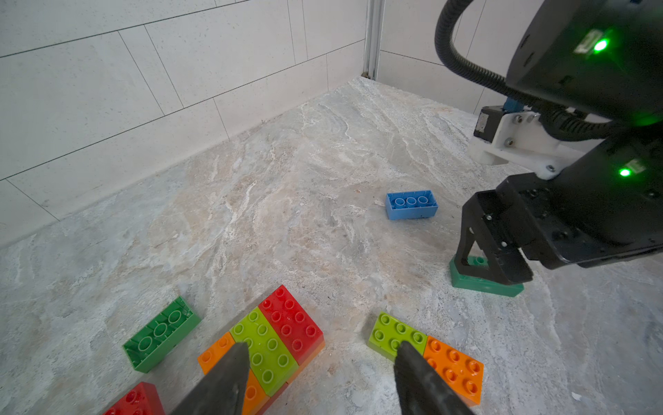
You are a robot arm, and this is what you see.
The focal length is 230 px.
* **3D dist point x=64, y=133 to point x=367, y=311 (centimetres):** 50.8
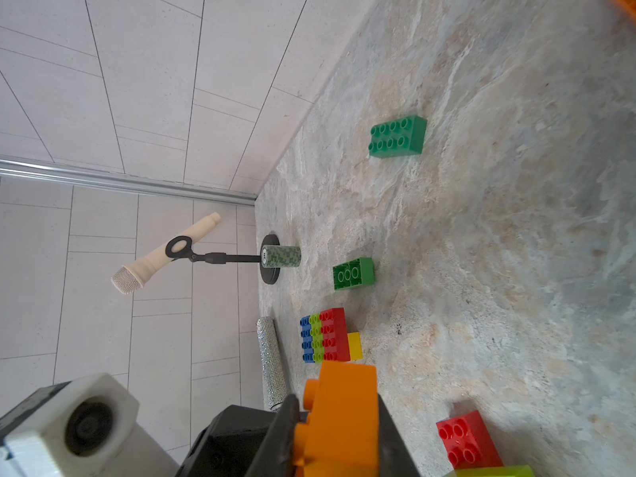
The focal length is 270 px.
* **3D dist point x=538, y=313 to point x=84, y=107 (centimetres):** 71.9
